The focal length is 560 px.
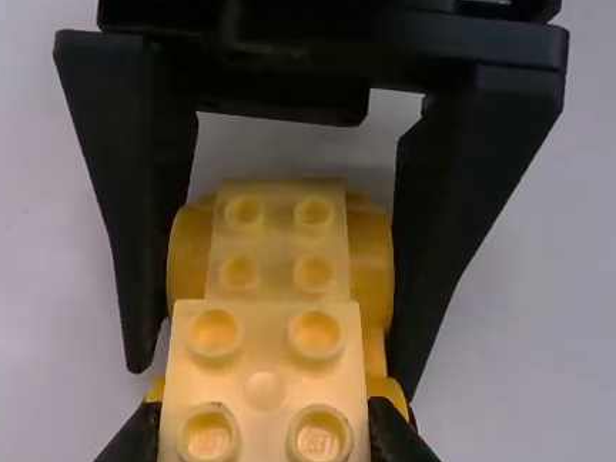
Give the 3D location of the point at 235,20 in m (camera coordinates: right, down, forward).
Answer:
(-0.014, -0.040, 0.105)

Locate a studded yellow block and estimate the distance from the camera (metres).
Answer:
[267, 361], 0.087 metres

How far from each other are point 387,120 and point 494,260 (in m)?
0.065

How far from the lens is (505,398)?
0.489 feet

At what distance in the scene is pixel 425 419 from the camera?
0.145 m

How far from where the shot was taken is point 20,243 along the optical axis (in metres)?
0.172

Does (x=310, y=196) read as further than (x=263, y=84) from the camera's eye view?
No

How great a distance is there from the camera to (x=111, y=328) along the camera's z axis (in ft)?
0.513

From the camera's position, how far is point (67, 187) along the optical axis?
185 millimetres

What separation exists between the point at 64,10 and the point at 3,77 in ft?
0.154

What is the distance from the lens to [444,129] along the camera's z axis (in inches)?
4.54

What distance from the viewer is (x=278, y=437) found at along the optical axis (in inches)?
3.18

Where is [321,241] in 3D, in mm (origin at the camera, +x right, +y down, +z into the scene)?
(3, 2, 112)

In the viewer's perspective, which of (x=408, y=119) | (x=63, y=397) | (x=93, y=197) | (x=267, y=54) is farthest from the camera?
(x=408, y=119)

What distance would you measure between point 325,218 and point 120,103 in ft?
0.154

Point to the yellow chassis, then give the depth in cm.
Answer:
(278, 241), 11.1 cm

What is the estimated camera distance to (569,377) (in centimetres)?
15.3

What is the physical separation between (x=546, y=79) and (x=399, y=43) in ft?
0.093
